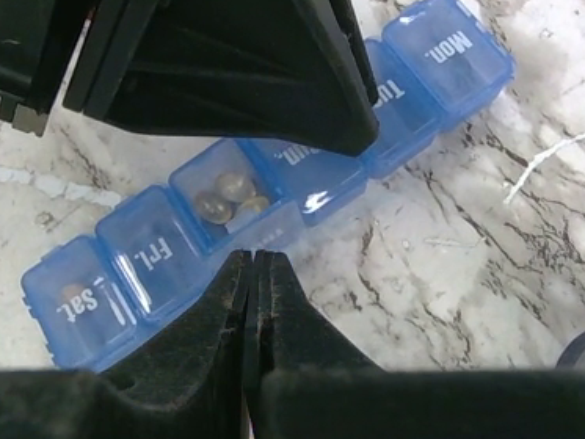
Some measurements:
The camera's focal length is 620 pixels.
Am I right that pixel (565,184) is closer to the camera than pixel (356,129), or not?

no

What's farther from the viewpoint: pixel (74,124) or pixel (334,8)?

pixel (74,124)

Please verify whether the lens is less than 4 inches from pixel (317,87).

no

How much distance separates the camera from pixel (151,132)?

~6.2 inches

Checking: how far is pixel (39,66) from my camera right now?

~4.8 inches

